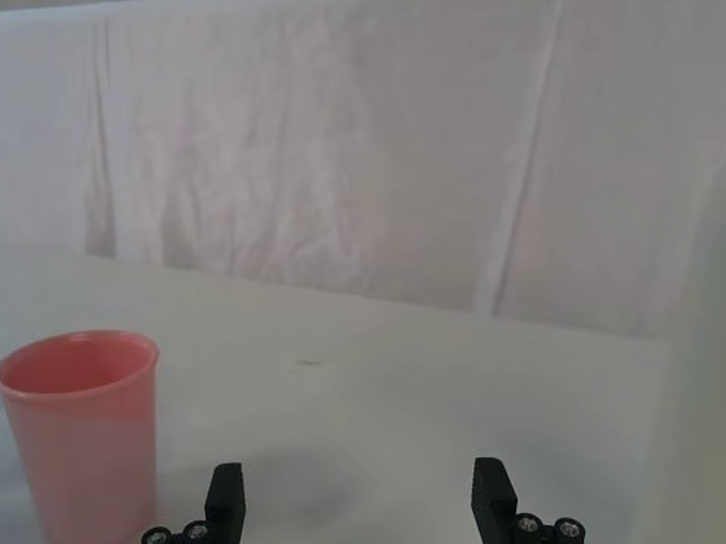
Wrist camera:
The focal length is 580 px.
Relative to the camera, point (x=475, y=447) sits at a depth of 0.34 metres.
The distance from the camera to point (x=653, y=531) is 0.20 metres.
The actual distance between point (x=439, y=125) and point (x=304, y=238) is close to 0.20 metres.
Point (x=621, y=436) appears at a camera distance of 0.36 metres.
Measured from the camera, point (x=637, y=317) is 0.56 metres away.
